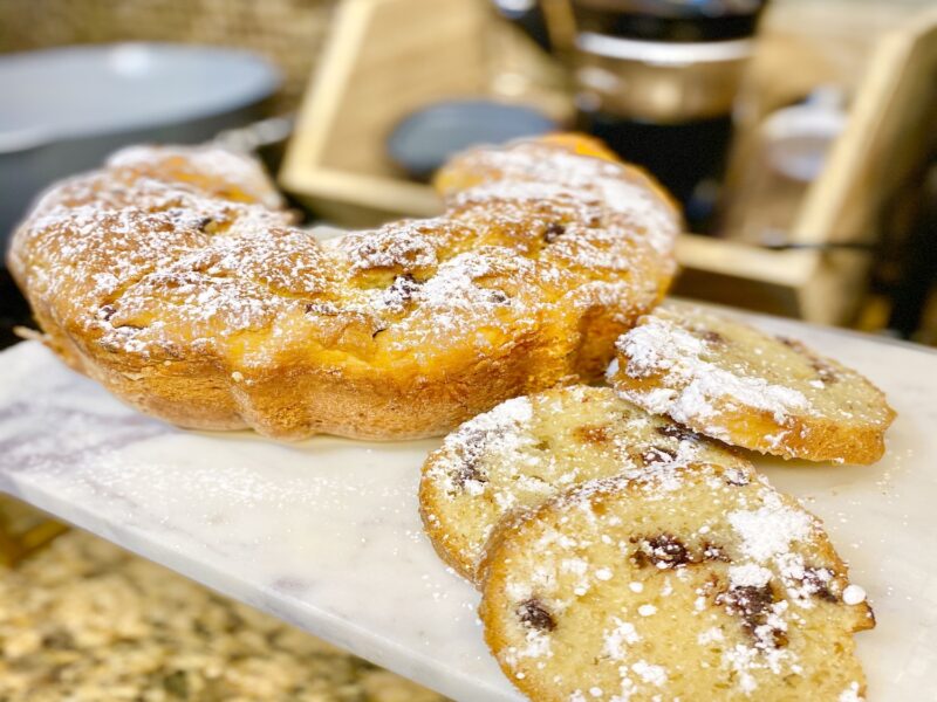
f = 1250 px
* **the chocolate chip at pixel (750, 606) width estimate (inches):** 0.4
